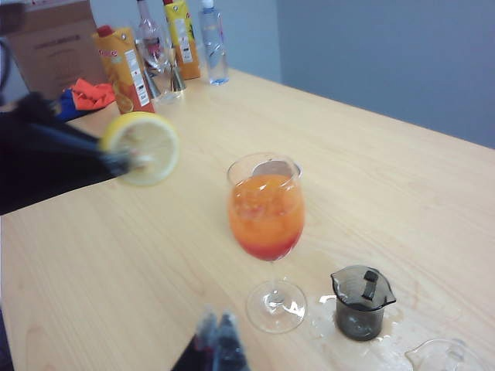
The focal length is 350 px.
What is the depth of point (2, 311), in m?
0.478
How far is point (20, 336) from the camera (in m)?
0.442
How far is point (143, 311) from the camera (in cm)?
45.2
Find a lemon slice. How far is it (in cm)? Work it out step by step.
Pixel: (143, 135)
Endpoints: (121, 115), (163, 177)
Apparent size = √((163 − 121)² + (177 − 115)²) = 75 px
Physical size ≈ 5.2 cm
Depth = focal length × physical size ÷ apparent size = 350 × 5.2 ÷ 75 = 24.3 cm
